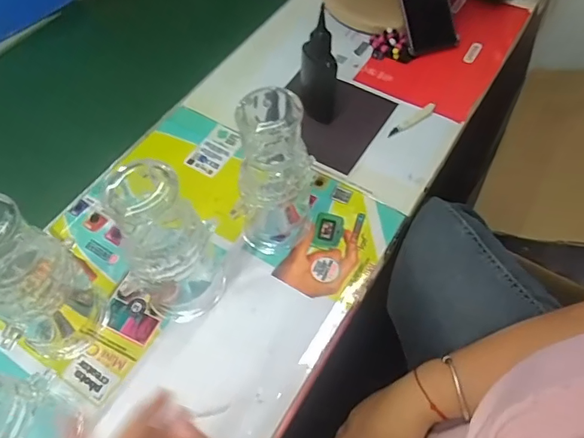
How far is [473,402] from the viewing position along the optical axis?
16.55 inches

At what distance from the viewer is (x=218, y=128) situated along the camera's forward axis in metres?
0.583

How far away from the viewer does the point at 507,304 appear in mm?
477

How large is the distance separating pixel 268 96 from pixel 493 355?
31.7 centimetres

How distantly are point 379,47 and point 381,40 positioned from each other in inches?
0.40

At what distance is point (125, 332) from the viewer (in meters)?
0.451

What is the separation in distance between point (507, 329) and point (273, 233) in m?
0.252

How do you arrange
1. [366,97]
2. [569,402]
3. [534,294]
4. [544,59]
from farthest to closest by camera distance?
[544,59] → [366,97] → [534,294] → [569,402]

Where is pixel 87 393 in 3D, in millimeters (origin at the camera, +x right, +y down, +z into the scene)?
(-187, 159, 420)

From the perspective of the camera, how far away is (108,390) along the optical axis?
0.422 m

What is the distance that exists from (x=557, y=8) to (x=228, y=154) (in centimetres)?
57.8

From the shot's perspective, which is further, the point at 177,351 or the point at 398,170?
the point at 398,170

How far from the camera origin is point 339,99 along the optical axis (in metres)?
0.615

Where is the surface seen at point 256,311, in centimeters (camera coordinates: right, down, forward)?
(-3.6, 9.3, 46.2)

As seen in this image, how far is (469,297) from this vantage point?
1.571 ft

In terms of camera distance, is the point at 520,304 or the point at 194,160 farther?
the point at 194,160

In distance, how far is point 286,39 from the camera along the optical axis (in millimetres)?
672

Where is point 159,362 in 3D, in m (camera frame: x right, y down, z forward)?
(-0.125, 0.135, 0.434)

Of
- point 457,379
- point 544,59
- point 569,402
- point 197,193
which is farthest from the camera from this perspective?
point 544,59

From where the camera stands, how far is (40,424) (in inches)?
16.02

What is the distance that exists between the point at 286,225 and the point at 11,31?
54.4 centimetres

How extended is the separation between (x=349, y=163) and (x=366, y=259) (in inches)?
5.10

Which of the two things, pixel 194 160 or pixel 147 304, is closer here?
pixel 147 304
